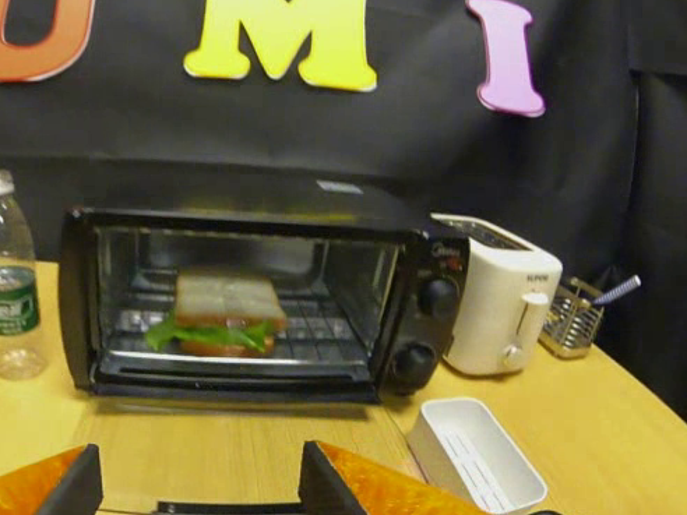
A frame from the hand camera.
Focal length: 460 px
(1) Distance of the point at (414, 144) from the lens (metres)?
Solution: ~0.773 metres
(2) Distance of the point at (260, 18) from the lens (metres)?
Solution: ~0.656 metres
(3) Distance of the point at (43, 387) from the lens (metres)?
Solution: ~0.323 metres
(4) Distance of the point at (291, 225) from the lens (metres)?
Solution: ~0.320 metres
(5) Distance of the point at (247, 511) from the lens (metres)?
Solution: ~0.238 metres
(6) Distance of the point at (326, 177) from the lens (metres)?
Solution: ~0.754 metres
